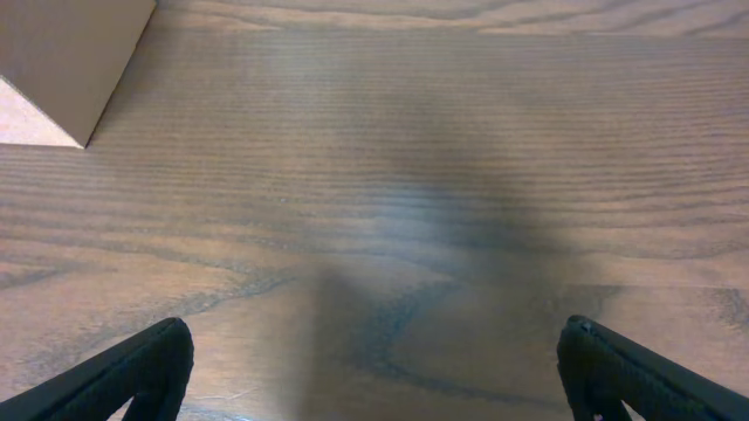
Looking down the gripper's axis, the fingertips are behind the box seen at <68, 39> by 5.9 inches.
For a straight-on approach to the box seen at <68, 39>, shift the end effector 6.5 inches left and 2.8 inches up.
